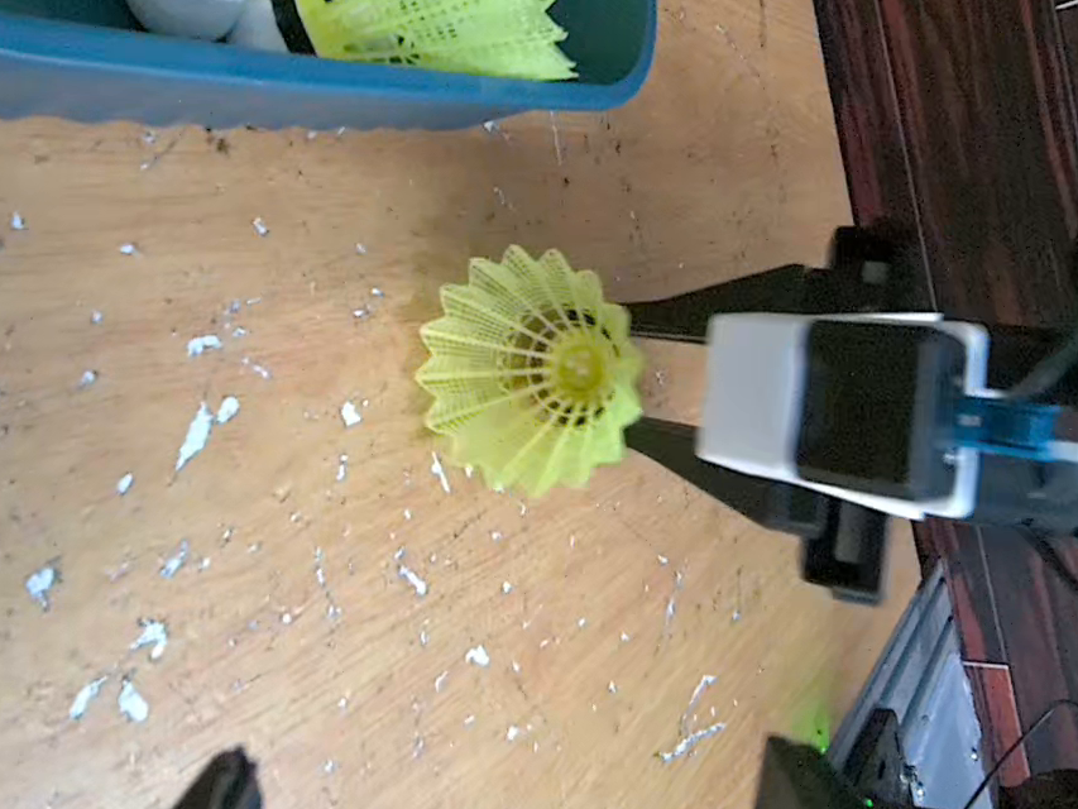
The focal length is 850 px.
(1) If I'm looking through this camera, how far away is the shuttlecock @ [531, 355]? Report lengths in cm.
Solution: 25.7 cm
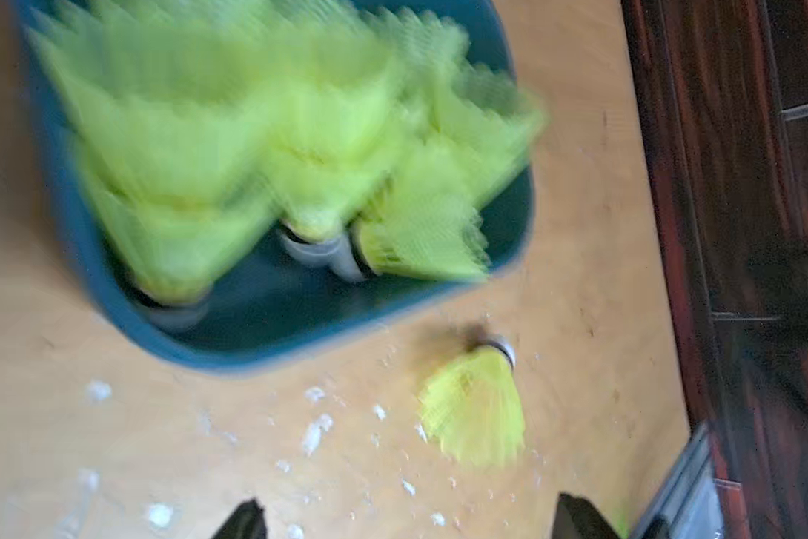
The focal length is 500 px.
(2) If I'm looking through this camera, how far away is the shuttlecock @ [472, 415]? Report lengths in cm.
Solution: 31.6 cm
